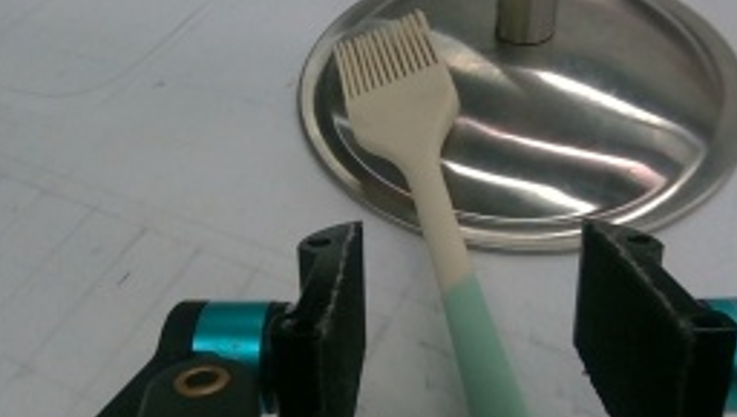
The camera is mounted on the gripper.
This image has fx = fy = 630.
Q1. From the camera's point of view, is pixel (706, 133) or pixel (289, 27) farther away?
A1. pixel (289, 27)

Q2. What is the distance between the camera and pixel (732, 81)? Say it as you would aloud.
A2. nineteen centimetres

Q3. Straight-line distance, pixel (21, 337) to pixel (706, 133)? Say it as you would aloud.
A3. twenty centimetres

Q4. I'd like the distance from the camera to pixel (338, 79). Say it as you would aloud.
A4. twenty-one centimetres

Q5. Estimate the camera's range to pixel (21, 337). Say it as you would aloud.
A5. sixteen centimetres

